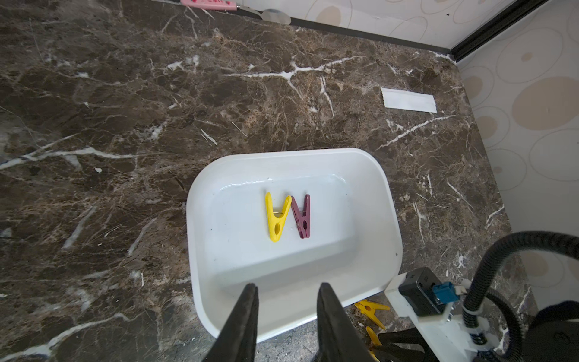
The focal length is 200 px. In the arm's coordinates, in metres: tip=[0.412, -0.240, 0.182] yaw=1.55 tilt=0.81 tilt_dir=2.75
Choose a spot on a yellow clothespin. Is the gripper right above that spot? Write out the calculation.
Yellow clothespin: at (276, 219)
Where the gripper would land: (238, 263)
Offset right in the picture ~ 0.044 m
Offset up in the picture ~ 0.049 m
Picture right, in the arm's axes = (cos(yaw), sin(yaw)) = (cos(1.55), sin(1.55)) = (0.021, 1.000)
Picture up, in the arm's axes = (-sin(yaw), cos(yaw)) = (-1.000, 0.021)
Move = offset right * picture right + offset up * picture up = 0.044 * (0.021, 1.000) + 0.049 * (-1.000, 0.021) = (-0.048, 0.045) m
Goal = tip + move = (0.412, -0.240) + (-0.048, 0.045) = (0.364, -0.195) m
Length of the move = sqrt((-0.048)**2 + 0.045**2) = 0.066 m
Lined up (within 0.02 m)? 0.066 >= 0.02, so no
